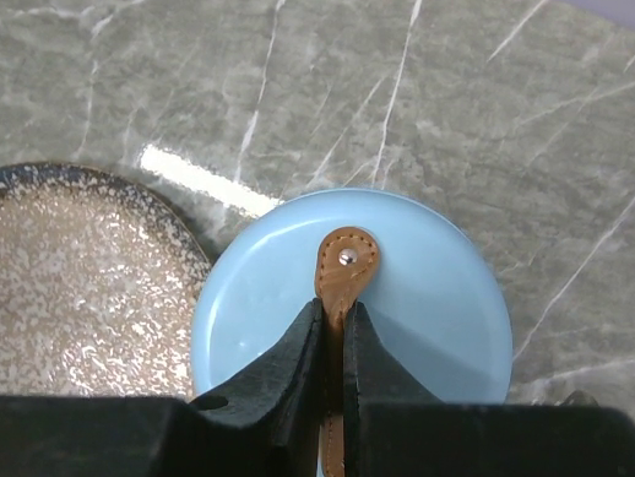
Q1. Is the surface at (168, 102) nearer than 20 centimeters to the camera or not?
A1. no

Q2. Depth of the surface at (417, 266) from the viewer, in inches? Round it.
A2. The camera is 6 inches from the surface at (417, 266).

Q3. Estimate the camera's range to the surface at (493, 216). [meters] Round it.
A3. Maybe 0.35 meters.

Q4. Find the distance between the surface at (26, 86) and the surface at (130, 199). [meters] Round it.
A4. Looks like 0.13 meters.

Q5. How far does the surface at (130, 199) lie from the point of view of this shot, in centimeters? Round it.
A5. About 36 centimeters from the camera.

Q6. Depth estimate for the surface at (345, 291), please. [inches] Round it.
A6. Approximately 6 inches.

